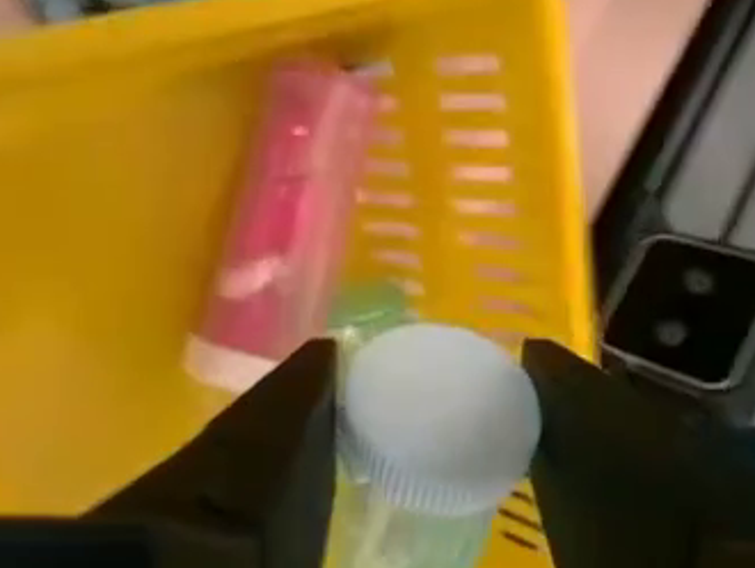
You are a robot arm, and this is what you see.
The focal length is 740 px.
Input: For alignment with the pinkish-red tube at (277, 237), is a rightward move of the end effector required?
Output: Nope.
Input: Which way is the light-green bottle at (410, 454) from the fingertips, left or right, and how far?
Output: Left: 0.1 inches.
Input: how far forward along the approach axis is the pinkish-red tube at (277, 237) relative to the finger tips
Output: About 2.3 inches.
